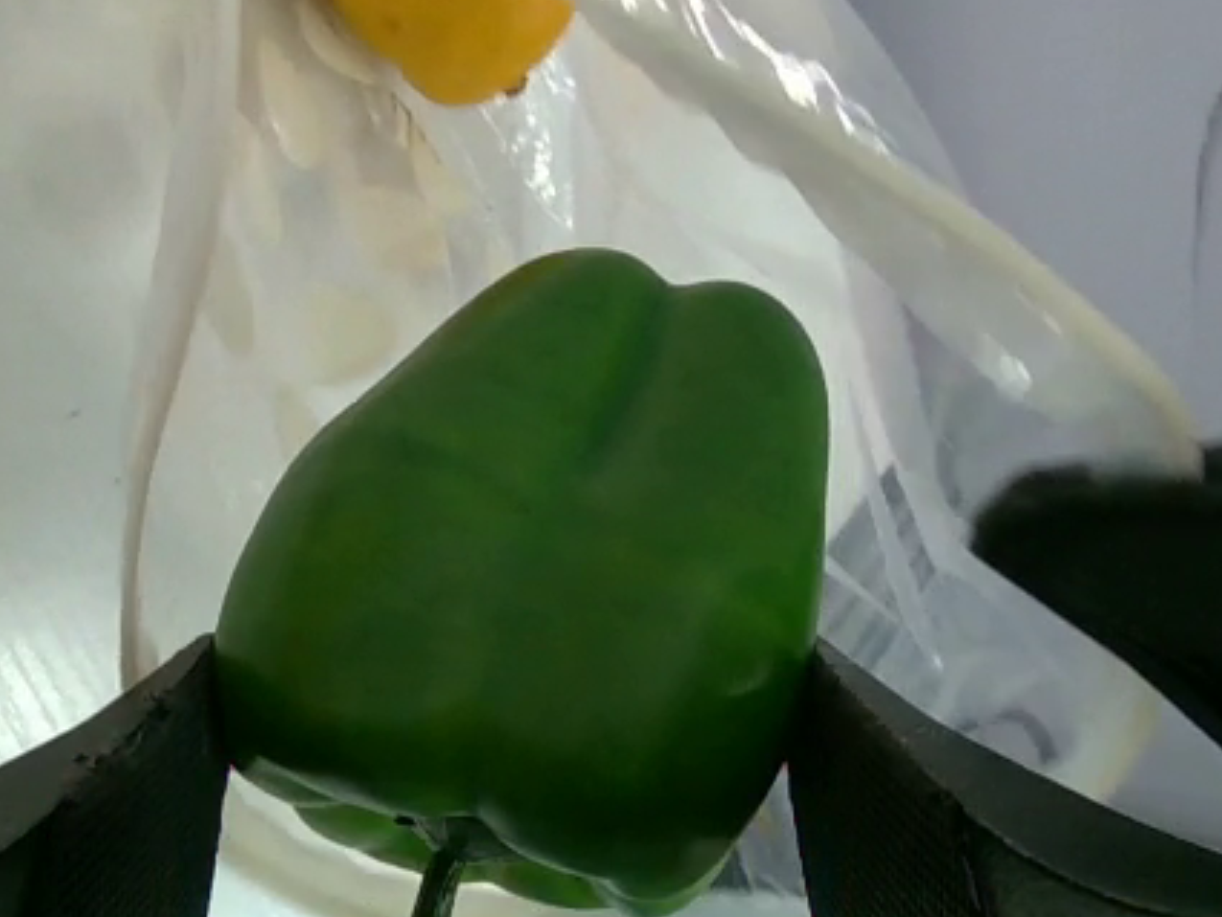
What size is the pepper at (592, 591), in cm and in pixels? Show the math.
True size ≈ 8.1 cm
Endpoints: (313, 828), (827, 393)
Apparent size = sqrt((827 - 313)^2 + (828 - 393)^2) = 673 px
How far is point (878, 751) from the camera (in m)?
0.11
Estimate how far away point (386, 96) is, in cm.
30.5
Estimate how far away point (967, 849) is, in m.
0.09
